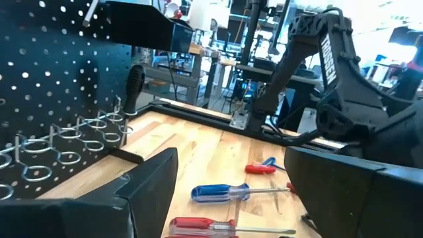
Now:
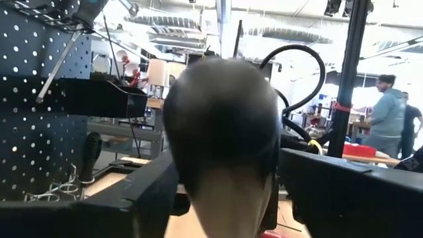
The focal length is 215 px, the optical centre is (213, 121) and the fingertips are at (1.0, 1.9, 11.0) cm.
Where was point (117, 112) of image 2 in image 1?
[161, 44]
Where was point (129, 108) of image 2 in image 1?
[174, 40]
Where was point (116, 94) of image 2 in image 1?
[161, 22]
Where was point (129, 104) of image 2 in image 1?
[174, 36]
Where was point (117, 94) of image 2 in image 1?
[162, 22]
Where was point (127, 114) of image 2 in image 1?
[171, 47]
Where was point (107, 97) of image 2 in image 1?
[152, 25]
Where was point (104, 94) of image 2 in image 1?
[149, 22]
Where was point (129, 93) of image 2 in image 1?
[175, 23]
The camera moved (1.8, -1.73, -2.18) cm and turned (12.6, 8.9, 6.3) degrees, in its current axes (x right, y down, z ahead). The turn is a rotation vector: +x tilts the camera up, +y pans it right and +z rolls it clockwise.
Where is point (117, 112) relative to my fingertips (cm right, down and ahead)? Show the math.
In image 1: (161, 44)
Lens distortion: small
Without the rotation = (161, 44) rotated by (-12.6, -8.9, -6.3) degrees = (122, 99)
Parallax in y = 99 - 112 = -13 px
Pixels from centre = 99 - 121 = -22 px
Depth = (focal length · move down - pixels from centre · move ahead) / parallax = (215 · (-1.73) - (-22) · (-2.18)) / (-13) = (-371.95 - 47.96) / (-13) = -419.91 / (-13) = 32.3 cm
Right of the camera = (x - centre x) · depth / focal length = (117 - 213) · 32.3 / 215 = -14.4 cm
Down from the camera = (y - centre y) · depth / focal length = (112 - 121) · 32.3 / 215 = -1.4 cm
From the fingertips = (right, down, depth) - fingertips = (-14.4, -1.4, 32.3) - (1.0, 1.9, 11.0) = (-15.4, -3.3, 21.3) cm
Between the fingers? no
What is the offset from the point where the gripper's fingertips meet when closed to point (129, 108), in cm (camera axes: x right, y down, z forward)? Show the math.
In image 1: (174, 40)
Lens distortion: small
Without the rotation = (174, 40) rotated by (-12.6, -8.9, -6.3) degrees = (135, 95)
Parallax in y = 95 - 108 = -13 px
Pixels from centre = 95 - 121 = -26 px
Depth = (focal length · move down - pixels from centre · move ahead) / parallax = (215 · (-1.73) - (-26) · (-2.18)) / (-13) = (-371.95 - 56.68) / (-13) = -428.63 / (-13) = 33.0 cm
Right of the camera = (x - centre x) · depth / focal length = (129 - 213) · 33.0 / 215 = -12.9 cm
Down from the camera = (y - centre y) · depth / focal length = (108 - 121) · 33.0 / 215 = -2.0 cm
From the fingertips = (right, down, depth) - fingertips = (-12.9, -2.0, 33.0) - (1.0, 1.9, 11.0) = (-13.9, -3.9, 22.0) cm
Between the fingers? no
